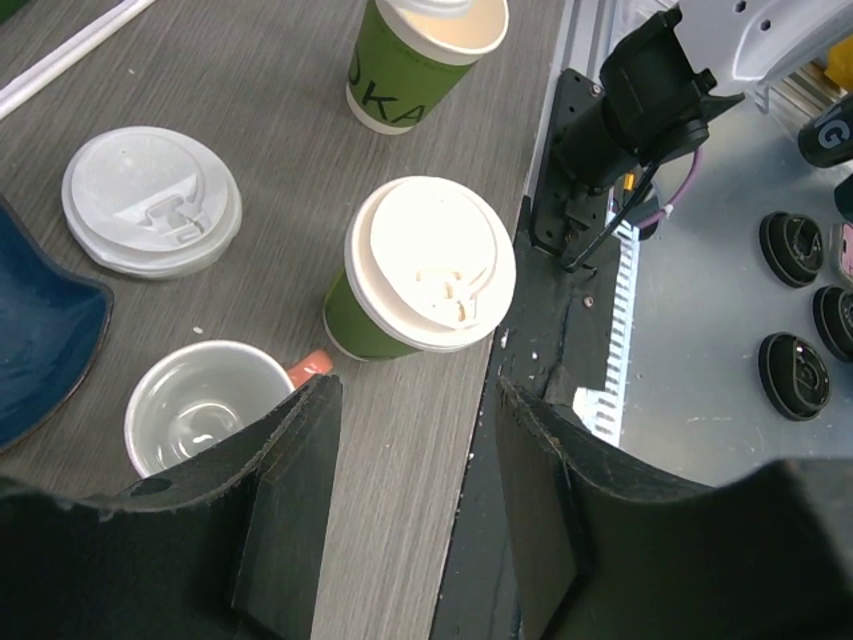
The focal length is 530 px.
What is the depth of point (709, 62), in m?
0.321
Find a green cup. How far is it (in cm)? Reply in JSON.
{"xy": [375, 323], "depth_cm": 24.3}
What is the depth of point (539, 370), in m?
0.399
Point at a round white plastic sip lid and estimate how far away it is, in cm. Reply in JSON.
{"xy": [152, 206], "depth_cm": 28.5}
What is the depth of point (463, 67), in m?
0.321
